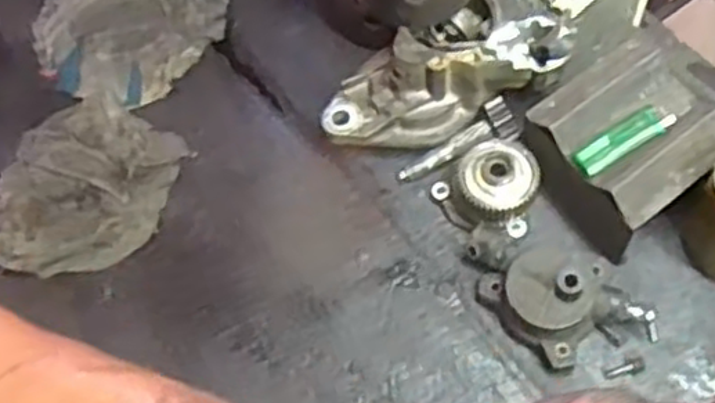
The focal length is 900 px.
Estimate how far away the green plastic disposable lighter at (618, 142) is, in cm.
66.4
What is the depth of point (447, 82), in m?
0.682
